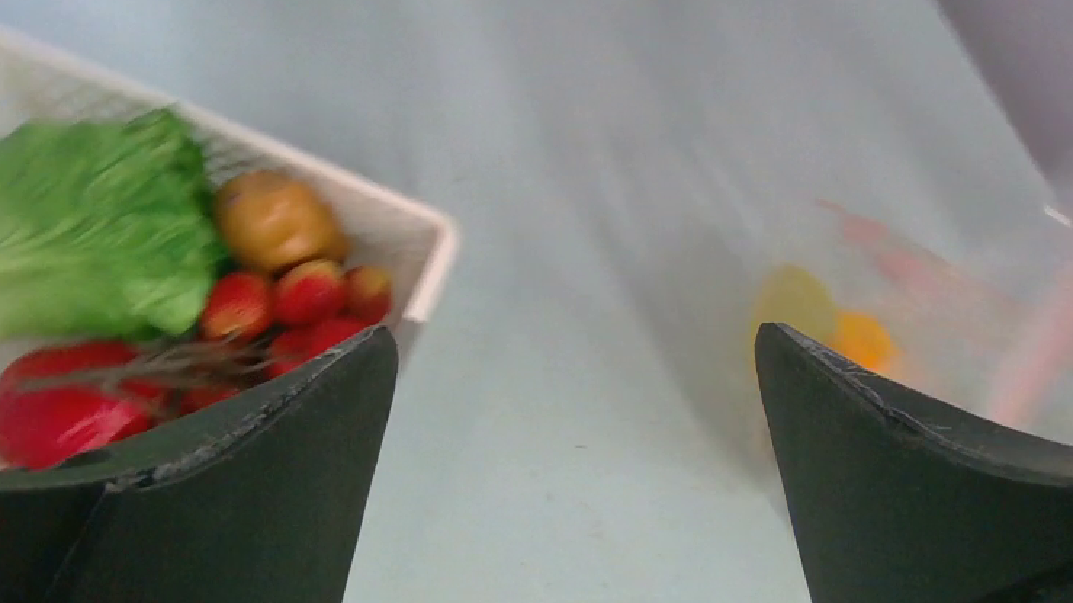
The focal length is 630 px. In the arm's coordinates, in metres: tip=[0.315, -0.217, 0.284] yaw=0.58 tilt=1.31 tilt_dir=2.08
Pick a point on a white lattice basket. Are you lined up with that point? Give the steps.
White lattice basket: pixel (26, 82)
Spot straight below the gripper: (471, 471)
Error right in the picture: about -0.277 m
Error up in the picture: about 0.202 m
Picture right, in the arm's axes = (cos(yaw), sin(yaw)) = (cos(0.58), sin(0.58)) = (0.836, 0.548)
Picture up, in the arm's axes = (-sin(yaw), cos(yaw)) = (-0.548, 0.836)
Move = error right * picture right + error up * picture up = -0.277 * (0.836, 0.548) + 0.202 * (-0.548, 0.836) = (-0.342, 0.017) m
Goal = tip + move = (0.315, -0.217) + (-0.342, 0.017) = (-0.027, -0.200) m
Distance to move = sqrt((-0.342)^2 + 0.017^2) = 0.342 m
Lined up (within 0.02 m)? 0.342 >= 0.02, so no
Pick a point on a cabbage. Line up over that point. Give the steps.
Cabbage: pixel (90, 244)
Spot straight below the gripper: (471, 471)
Error right in the picture: about -0.201 m
Error up in the picture: about 0.091 m
Picture right, in the arm's axes = (cos(yaw), sin(yaw)) = (cos(0.58), sin(0.58)) = (0.836, 0.548)
Picture up, in the arm's axes = (-sin(yaw), cos(yaw)) = (-0.548, 0.836)
Move = error right * picture right + error up * picture up = -0.201 * (0.836, 0.548) + 0.091 * (-0.548, 0.836) = (-0.218, -0.034) m
Goal = tip + move = (0.315, -0.217) + (-0.218, -0.034) = (0.097, -0.251) m
Distance to move = sqrt((-0.218)^2 + (-0.034)^2) = 0.221 m
Lined up before the move (within 0.02 m)? 0.221 >= 0.02, so no
